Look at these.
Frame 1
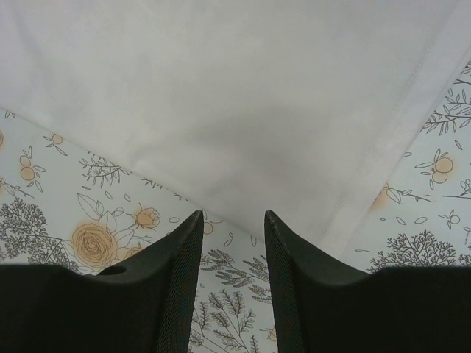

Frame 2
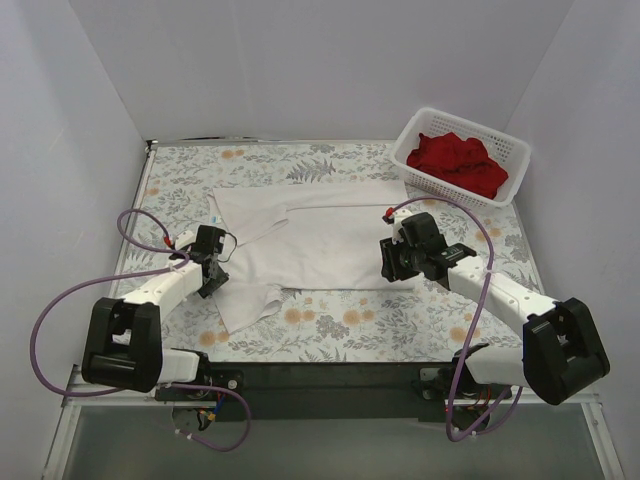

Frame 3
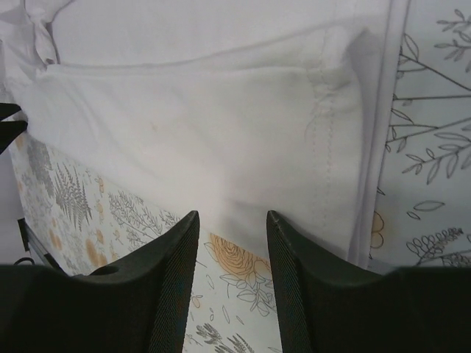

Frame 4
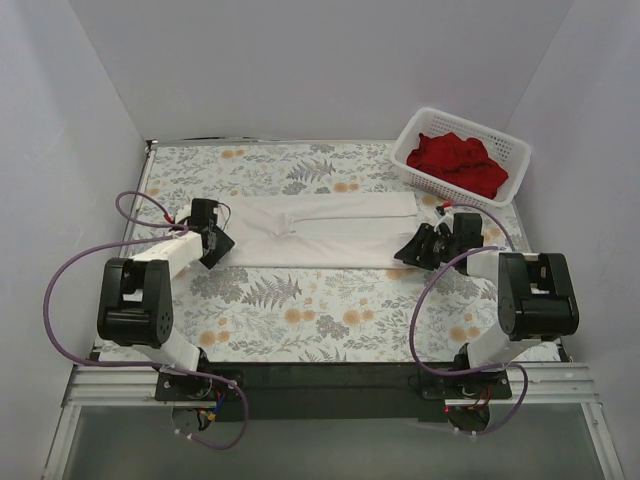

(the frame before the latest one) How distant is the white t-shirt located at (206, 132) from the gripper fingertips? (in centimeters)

Approximately 5.5 centimetres

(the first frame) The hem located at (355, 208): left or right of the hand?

Right

